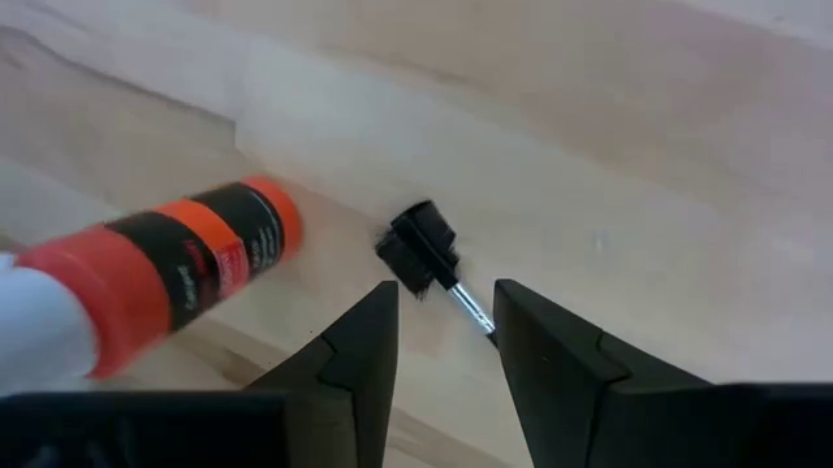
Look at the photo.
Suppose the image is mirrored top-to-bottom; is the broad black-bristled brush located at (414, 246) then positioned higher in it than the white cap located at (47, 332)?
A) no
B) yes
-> A
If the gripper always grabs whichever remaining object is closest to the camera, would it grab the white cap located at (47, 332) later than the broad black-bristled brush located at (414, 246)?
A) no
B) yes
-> A
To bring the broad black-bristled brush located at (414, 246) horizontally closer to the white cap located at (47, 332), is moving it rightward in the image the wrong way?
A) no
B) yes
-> B
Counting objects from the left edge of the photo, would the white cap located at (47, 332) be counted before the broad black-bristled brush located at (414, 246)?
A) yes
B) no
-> A
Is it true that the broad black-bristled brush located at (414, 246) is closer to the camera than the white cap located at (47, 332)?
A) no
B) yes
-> A
